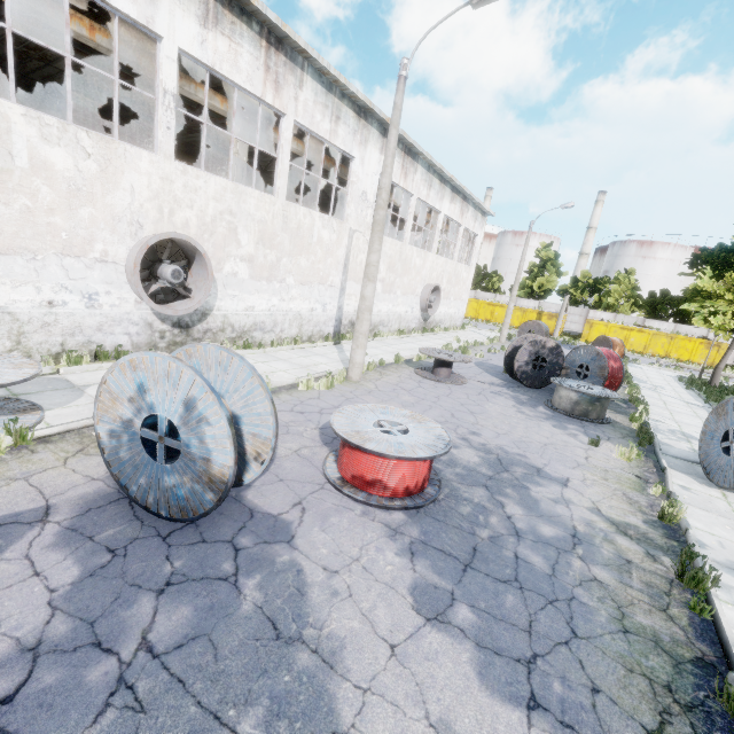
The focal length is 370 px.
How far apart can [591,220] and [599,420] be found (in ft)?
243

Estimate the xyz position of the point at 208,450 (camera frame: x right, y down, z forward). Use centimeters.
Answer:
(-177, 93, 410)

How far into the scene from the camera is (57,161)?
7.92 metres

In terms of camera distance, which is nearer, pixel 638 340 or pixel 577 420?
pixel 577 420

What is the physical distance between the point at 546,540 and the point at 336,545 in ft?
10.2

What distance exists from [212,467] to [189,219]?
905 centimetres

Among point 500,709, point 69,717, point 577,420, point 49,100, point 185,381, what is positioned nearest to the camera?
point 69,717

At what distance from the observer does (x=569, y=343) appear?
3622 cm

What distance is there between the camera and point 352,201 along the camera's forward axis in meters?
16.3

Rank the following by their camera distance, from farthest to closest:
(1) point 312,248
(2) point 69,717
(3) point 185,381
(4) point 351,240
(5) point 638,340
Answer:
(5) point 638,340 → (4) point 351,240 → (1) point 312,248 → (3) point 185,381 → (2) point 69,717

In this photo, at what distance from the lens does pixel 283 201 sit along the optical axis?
13164 mm

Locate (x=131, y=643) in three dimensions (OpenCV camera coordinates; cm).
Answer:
(-198, 233, 309)

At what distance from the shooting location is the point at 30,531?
4027 millimetres

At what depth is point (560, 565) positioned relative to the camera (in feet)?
16.0

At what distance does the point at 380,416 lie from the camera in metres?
6.64

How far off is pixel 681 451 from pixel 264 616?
461 inches

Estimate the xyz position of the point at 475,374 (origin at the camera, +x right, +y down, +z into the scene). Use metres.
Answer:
(4.61, 0.32, 15.62)

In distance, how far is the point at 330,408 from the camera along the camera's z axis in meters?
9.03

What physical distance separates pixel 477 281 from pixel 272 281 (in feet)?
166

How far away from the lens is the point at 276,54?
11445mm

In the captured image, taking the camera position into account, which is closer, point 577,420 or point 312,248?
point 577,420

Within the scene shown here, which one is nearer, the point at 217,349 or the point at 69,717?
the point at 69,717

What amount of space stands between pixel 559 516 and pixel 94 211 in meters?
11.7
